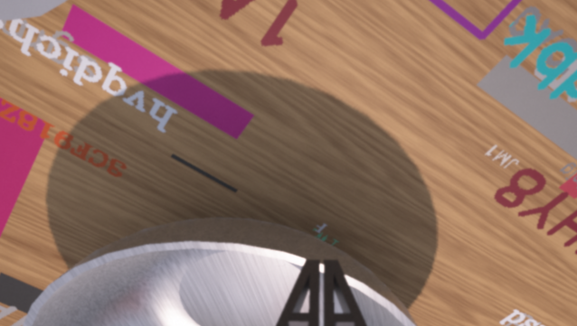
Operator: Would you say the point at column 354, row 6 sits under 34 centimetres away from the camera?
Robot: yes
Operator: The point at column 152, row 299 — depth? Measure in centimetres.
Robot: 23.5 centimetres
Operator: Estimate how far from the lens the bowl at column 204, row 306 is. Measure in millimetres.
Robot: 239 millimetres
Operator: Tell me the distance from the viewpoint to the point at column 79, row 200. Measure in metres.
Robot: 0.212 metres
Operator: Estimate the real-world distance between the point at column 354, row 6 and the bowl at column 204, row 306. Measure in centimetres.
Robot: 15.8 centimetres
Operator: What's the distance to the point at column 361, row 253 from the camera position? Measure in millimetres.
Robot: 216 millimetres
